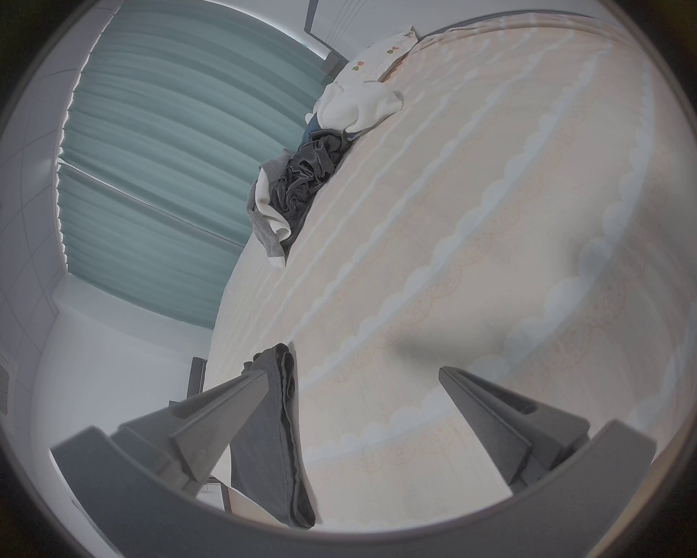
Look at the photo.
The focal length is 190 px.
depth of the spot at (x=312, y=158)
Measure in centimeters. Answer in a sentence. -> In this image, the depth of the spot at (x=312, y=158) is roughly 33.0 centimeters.
Let me know the depth of the spot at (x=437, y=245). Measure in centimeters. Answer in a sentence. -> By my estimate, the spot at (x=437, y=245) is 13.2 centimeters from the camera.
What distance separates the spot at (x=470, y=351) from the spot at (x=437, y=245)? Measure in centimeters. Answer in a sentence. -> From the spot at (x=470, y=351) to the spot at (x=437, y=245) it is 7.7 centimeters.
